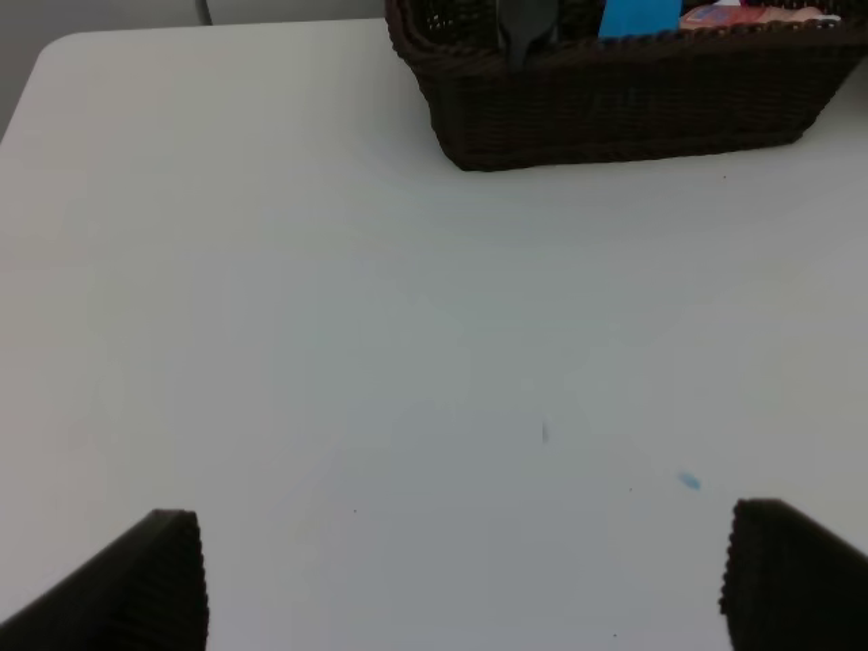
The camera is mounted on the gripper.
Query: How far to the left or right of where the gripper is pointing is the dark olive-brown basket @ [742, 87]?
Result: It's 174 mm right.
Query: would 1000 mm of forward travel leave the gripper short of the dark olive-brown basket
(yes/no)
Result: no
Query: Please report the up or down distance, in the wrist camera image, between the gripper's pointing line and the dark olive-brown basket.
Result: Looks like 17 mm up.
